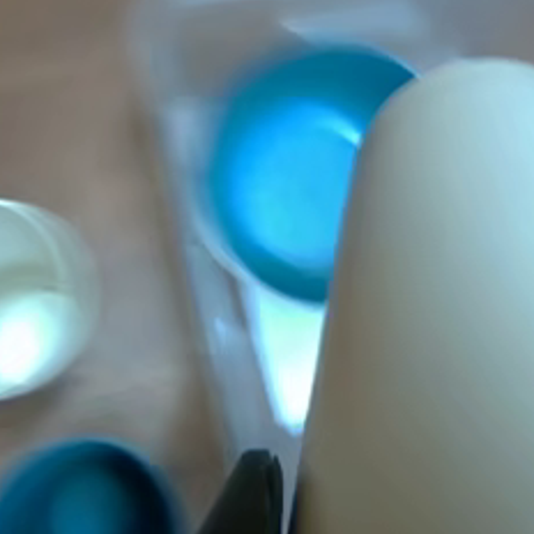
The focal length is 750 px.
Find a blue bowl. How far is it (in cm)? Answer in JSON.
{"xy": [309, 97], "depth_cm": 49.8}
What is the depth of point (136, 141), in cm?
53.7
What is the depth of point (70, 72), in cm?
54.3
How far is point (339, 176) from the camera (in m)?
0.517
